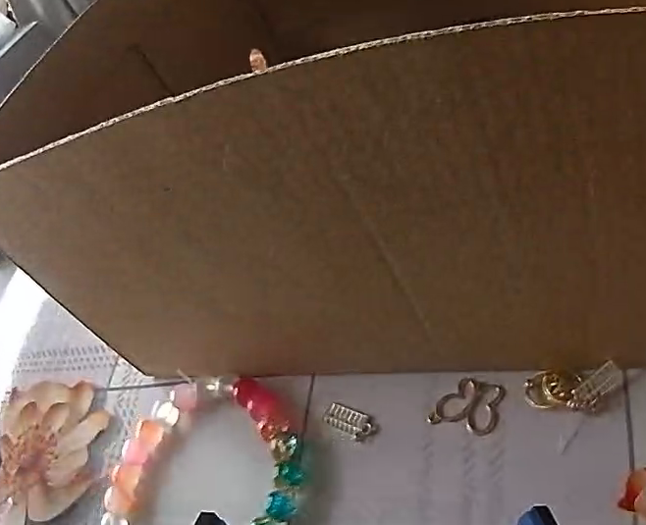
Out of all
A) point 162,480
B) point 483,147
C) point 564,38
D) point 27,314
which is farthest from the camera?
point 27,314

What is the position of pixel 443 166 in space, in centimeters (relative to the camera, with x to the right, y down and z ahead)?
(2.6, -2.2, 13.4)

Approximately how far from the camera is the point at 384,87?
12.1cm

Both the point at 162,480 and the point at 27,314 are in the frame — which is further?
the point at 27,314

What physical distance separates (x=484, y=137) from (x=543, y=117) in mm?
14

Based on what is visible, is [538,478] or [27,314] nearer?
[538,478]

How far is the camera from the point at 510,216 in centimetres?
14.0

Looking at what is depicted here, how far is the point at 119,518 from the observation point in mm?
219

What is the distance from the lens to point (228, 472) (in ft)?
0.70

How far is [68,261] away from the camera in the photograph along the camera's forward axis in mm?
195

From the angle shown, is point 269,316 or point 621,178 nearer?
point 621,178

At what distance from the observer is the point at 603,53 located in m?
0.10

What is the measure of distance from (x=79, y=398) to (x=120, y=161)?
0.536 ft

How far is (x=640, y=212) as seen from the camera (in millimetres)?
127

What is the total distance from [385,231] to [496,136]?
1.64 inches

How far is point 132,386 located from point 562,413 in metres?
0.18

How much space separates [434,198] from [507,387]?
8.0 cm

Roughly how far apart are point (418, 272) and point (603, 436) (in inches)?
3.00

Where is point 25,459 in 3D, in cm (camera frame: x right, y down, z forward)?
(-14.9, 8.9, 26.1)

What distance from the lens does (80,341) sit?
300 mm

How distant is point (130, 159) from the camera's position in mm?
152

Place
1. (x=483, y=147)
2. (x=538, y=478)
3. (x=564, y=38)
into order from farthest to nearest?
(x=538, y=478)
(x=483, y=147)
(x=564, y=38)

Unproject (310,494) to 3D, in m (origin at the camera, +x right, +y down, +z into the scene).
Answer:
(-0.005, 0.077, 0.193)
